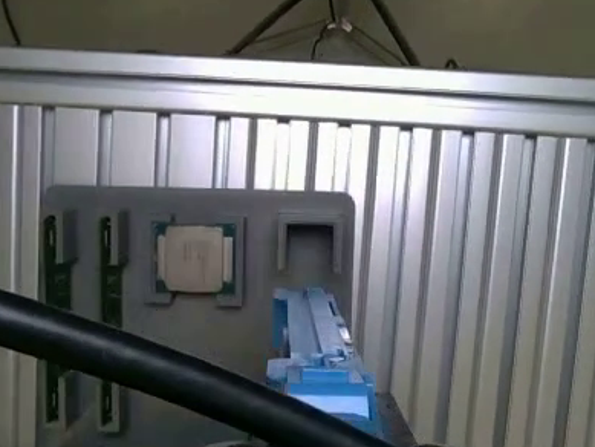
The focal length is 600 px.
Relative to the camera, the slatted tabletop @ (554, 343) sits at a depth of 15.7 inches.
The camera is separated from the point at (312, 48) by 45.5 inches.
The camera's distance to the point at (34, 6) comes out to 48.6 inches.
